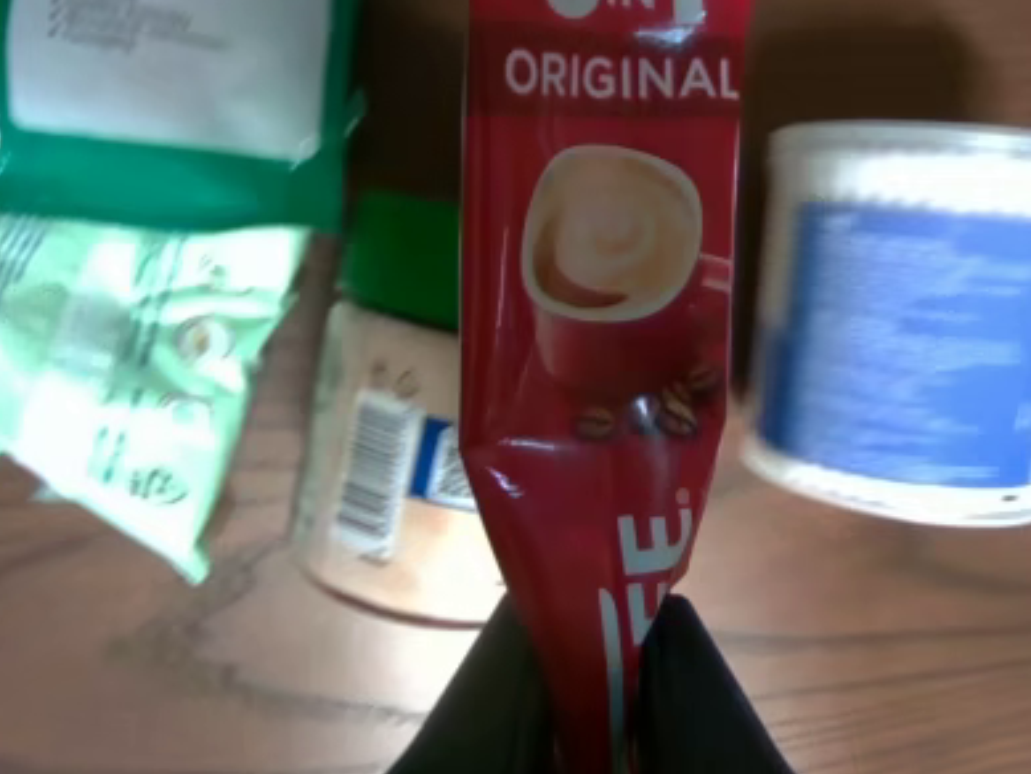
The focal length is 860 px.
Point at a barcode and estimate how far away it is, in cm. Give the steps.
Pixel: (388, 420)
Edge pixels: (361, 552), (391, 399)
Size in pixels = √((391 - 361)² + (552 - 399)²) = 156 px
True size ≈ 3.2 cm
Depth = focal length · true size / size in pixels = 860 · 3.2 / 156 = 17.6 cm
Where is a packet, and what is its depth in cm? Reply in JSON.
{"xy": [94, 327], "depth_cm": 18.4}
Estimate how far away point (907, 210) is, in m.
0.18
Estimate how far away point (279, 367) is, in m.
0.22
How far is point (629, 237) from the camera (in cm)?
7.7
